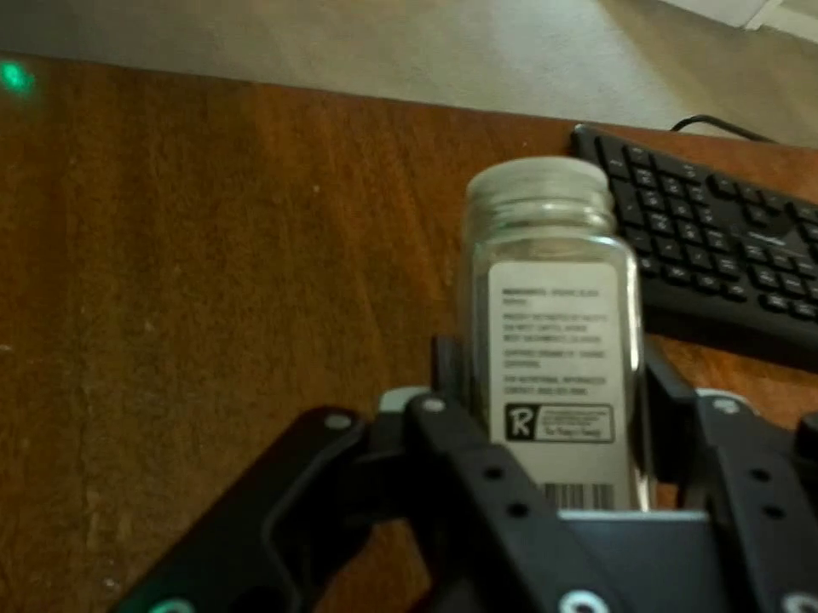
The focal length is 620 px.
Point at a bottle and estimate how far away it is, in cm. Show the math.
Position in the image: (550, 279)
Edge pixels: (463, 339), (641, 330)
Size in the image = sqrt((641 - 463)^2 + (339 - 330)^2) = 178 px
Real size ≈ 4.2 cm
Distance = focal length * real size / size in the image = 620 * 4.2 / 178 = 14.6 cm
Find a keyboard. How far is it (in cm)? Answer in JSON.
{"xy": [788, 283], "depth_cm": 34.8}
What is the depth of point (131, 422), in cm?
21.0
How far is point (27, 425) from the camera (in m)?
0.199
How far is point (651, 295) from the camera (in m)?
0.308
